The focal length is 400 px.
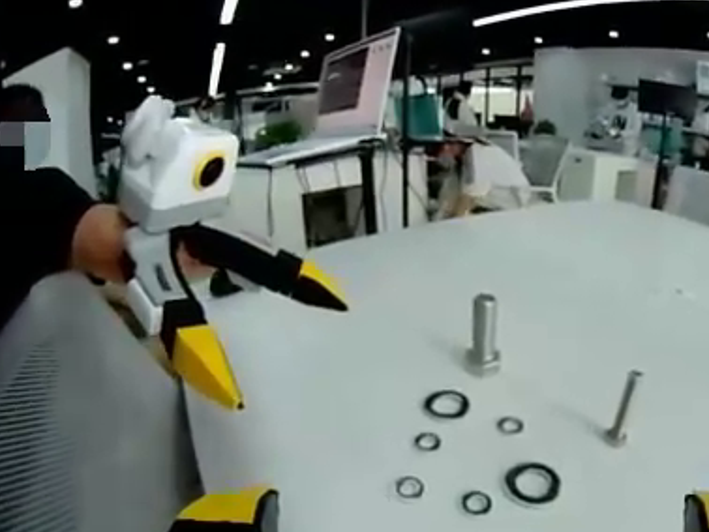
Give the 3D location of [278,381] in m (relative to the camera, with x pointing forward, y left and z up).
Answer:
(0.335, 0.070, -0.097)

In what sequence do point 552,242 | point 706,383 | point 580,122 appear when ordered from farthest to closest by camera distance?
1. point 580,122
2. point 552,242
3. point 706,383

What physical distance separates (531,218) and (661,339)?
0.500 m

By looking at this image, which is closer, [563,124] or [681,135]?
[681,135]

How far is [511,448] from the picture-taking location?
0.744 feet

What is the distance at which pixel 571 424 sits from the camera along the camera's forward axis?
235 millimetres

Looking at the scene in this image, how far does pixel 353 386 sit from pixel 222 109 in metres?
5.126

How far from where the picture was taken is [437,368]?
325 mm

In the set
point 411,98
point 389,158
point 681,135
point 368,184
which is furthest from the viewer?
point 681,135

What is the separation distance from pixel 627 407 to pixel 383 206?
213.7 cm

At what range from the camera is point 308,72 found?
190.46 inches

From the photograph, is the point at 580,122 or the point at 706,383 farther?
the point at 580,122

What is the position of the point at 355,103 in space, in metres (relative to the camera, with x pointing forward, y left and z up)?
(0.886, 0.016, 0.380)

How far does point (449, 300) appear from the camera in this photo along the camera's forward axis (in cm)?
44.4

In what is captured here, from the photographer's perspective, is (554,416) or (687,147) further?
(687,147)

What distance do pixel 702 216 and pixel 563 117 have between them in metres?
4.289

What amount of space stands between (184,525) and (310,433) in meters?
0.196

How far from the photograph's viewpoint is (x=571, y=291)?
436mm

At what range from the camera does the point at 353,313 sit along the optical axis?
1.434ft

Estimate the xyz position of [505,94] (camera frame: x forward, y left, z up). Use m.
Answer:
(4.738, -1.860, 2.381)

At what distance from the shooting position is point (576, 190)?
293.6 centimetres

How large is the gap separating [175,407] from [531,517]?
0.984ft

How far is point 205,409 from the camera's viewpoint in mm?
308
